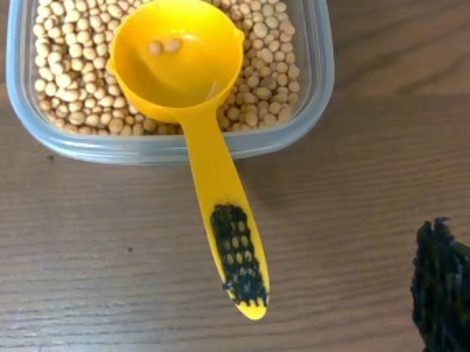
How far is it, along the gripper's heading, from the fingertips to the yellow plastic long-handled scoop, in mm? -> approx. 158 mm
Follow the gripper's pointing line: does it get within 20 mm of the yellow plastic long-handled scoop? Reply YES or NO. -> YES
